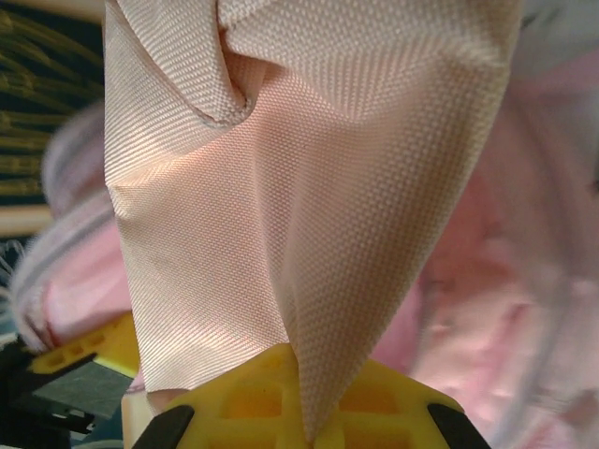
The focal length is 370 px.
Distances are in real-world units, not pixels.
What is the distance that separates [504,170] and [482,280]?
2.81 inches

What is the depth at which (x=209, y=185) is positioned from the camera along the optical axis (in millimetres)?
119

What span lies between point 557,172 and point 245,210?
0.686 feet

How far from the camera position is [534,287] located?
0.741 feet

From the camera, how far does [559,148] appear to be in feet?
0.74

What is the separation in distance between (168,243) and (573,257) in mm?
231

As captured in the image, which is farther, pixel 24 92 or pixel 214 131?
pixel 24 92

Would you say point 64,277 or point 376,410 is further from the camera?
point 64,277

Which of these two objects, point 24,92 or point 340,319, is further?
point 24,92

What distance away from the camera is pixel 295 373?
0.07 meters

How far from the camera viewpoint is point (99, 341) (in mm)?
228

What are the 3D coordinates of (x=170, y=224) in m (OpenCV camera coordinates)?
(-0.044, -0.001, 0.127)

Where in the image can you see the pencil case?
(310, 187)

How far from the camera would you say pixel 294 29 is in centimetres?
7.8

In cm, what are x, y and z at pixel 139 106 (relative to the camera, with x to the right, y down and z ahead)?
(-4.7, -3.6, 10.8)

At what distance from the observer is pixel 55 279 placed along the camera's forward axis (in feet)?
0.62

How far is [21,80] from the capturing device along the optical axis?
0.56 m

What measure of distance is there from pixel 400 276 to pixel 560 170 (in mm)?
213
